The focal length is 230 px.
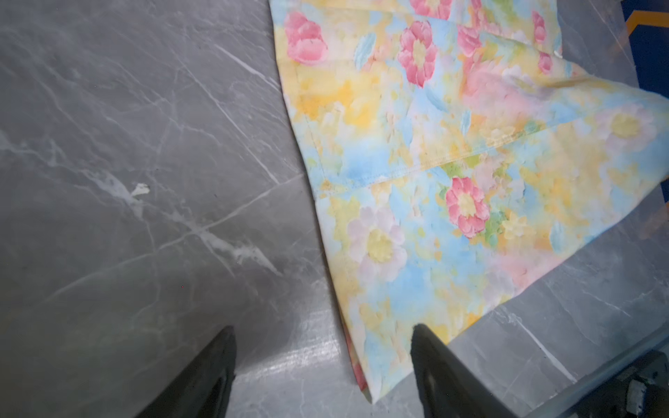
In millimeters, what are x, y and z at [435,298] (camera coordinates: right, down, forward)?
(83, 67, 179)

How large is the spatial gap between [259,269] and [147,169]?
0.078 m

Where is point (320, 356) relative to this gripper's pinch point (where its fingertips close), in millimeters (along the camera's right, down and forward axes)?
(-3, 38, 52)

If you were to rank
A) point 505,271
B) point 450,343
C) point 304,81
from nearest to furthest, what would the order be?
point 304,81 < point 450,343 < point 505,271

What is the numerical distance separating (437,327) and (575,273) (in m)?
0.210

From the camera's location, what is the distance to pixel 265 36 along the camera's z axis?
15.6cm

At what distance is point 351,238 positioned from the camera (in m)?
0.160

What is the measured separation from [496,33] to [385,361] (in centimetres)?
29.3

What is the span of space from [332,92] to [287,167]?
0.199 ft

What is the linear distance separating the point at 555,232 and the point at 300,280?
0.856ft

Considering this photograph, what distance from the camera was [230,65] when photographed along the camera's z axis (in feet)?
0.479

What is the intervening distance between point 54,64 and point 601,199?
451 millimetres

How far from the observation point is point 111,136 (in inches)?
4.72

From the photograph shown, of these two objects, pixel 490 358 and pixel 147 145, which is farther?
pixel 490 358

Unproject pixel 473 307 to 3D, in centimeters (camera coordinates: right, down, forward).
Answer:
(12.1, 7.9, 19.3)

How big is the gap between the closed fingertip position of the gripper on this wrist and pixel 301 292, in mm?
54

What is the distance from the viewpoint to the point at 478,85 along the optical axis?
0.220 metres

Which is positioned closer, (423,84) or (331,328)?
(331,328)

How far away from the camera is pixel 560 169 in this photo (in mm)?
238

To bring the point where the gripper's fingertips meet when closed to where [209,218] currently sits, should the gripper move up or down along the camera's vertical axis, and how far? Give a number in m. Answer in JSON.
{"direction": "up", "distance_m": 0.044}

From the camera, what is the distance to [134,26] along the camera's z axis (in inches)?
5.08

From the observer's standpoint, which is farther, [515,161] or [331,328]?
[515,161]

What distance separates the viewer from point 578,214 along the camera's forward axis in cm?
24.3

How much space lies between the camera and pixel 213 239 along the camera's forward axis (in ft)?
0.432

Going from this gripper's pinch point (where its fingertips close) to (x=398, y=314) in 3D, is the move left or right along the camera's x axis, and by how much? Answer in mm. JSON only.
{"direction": "right", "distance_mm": 52}

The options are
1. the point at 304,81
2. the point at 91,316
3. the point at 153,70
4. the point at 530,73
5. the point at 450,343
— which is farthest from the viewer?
the point at 530,73

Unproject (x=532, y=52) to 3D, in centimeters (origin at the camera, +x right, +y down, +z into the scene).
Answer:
(21.2, -14.6, 24.0)
